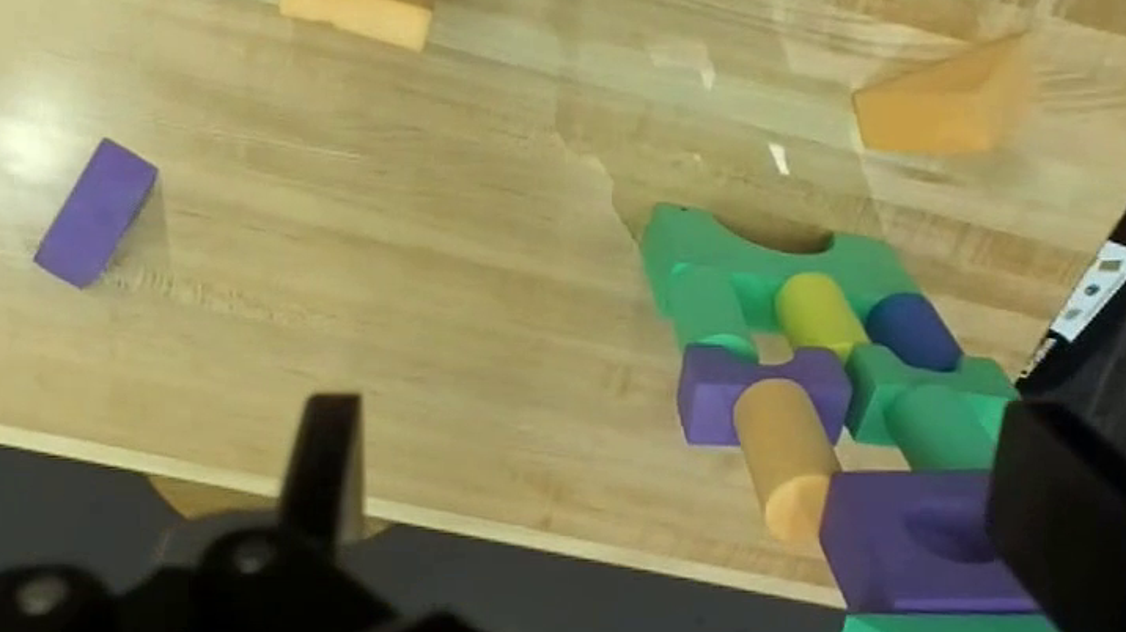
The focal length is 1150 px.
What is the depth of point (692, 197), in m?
0.718
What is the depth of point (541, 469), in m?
0.839
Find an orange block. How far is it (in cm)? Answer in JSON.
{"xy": [945, 110], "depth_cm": 64.2}
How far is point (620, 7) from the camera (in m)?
0.655
